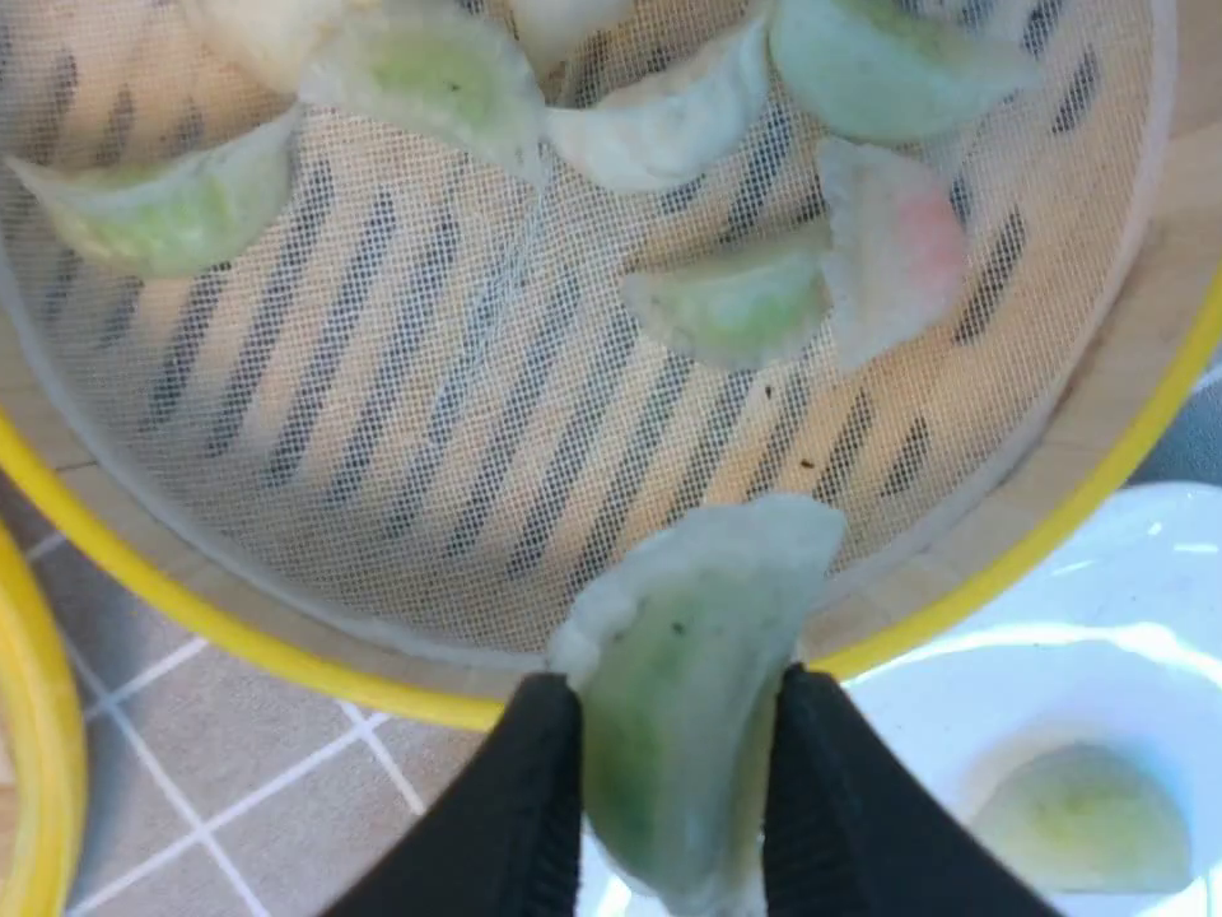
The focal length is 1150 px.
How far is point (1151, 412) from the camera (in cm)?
21.2
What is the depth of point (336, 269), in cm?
23.9
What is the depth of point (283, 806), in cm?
28.0
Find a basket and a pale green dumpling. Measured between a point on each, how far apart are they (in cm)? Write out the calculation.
Basket: at (367, 511), depth ≈ 24.5 cm
Pale green dumpling: at (157, 220), depth ≈ 21.6 cm
Offset in the image plane ≈ 6.4 cm
Depth offset = 24.5 − 21.6 = 2.9 cm
Straight-line distance = √(offset in the image plane² + depth offset²) = √(6.4² + 2.9²) = 7.0 cm
